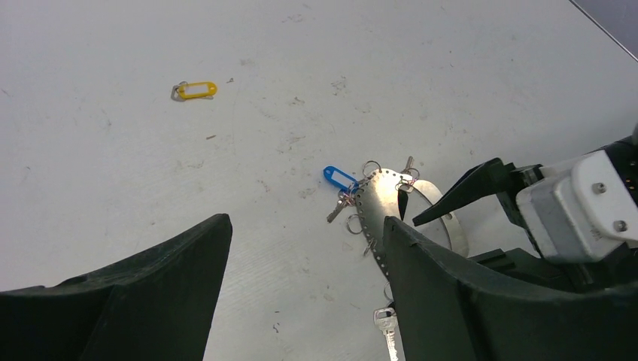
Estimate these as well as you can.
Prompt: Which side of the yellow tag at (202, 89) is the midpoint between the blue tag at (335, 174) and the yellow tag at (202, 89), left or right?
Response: right

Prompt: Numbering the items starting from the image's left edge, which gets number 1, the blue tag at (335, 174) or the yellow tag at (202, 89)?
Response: the yellow tag

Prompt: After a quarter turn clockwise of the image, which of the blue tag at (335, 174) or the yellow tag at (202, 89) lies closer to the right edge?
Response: the yellow tag

